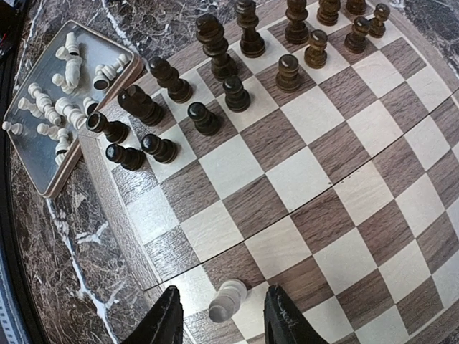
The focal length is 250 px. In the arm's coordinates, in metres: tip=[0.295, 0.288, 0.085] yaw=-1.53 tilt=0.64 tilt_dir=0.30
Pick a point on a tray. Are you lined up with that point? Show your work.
Tray: at (43, 144)
Going straight down, the gripper lands at: (238, 272)
Error right in the image ~ -0.219 m
Error up in the image ~ 0.104 m
Image right, in the arm's axes = (cos(yaw), sin(yaw)) = (cos(-1.53), sin(-1.53)) = (0.041, -0.999)
Image up, in the arm's axes = (-sin(yaw), cos(yaw)) = (0.999, 0.041)
Move = error right * image right + error up * image up = -0.219 * (0.041, -0.999) + 0.104 * (0.999, 0.041) = (0.095, 0.223) m
New position = tip + move = (0.295, 0.288) + (0.095, 0.223) = (0.390, 0.511) m
Distance to move = sqrt(0.095**2 + 0.223**2) = 0.242 m
Lined up (within 0.02 m)? 0.242 >= 0.02, so no
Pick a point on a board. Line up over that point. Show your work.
Board: at (301, 178)
Going straight down, the gripper lands at: (238, 272)
Error right in the image ~ 0.037 m
Error up in the image ~ 0.055 m
Image right, in the arm's axes = (cos(yaw), sin(yaw)) = (cos(-1.53), sin(-1.53)) = (0.041, -0.999)
Image up, in the arm's axes = (-sin(yaw), cos(yaw)) = (0.999, 0.041)
Move = error right * image right + error up * image up = 0.037 * (0.041, -0.999) + 0.055 * (0.999, 0.041) = (0.056, -0.035) m
New position = tip + move = (0.295, 0.288) + (0.056, -0.035) = (0.351, 0.253) m
Distance to move = sqrt(0.056**2 + (-0.035)**2) = 0.066 m
Lined up to begin with (within 0.02 m)? 0.066 >= 0.02, so no
